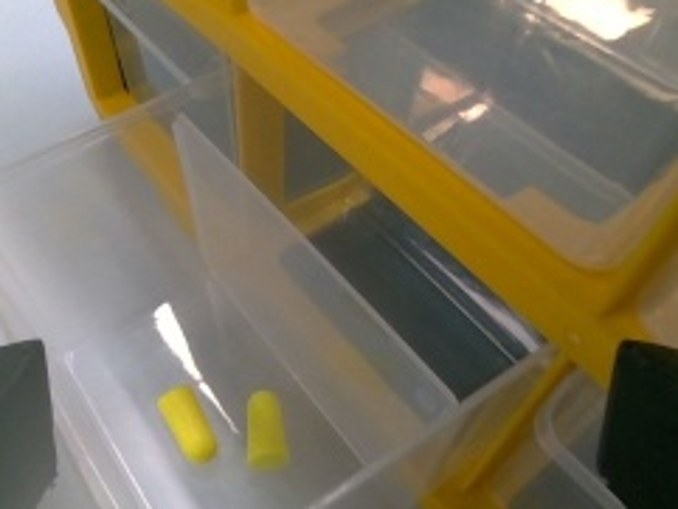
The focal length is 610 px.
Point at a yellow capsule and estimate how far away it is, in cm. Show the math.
Location: (178, 406)
Opposite edges: (172, 392), (206, 460)
Span in pixels = sqrt((206 - 172)^2 + (460 - 392)^2) = 76 px
Physical span: about 2.4 cm
Distance = focal length * physical span / span in pixels = 610 * 2.4 / 76 = 19.3 cm
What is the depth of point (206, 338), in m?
0.247
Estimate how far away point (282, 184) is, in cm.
22.9
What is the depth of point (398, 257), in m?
0.249
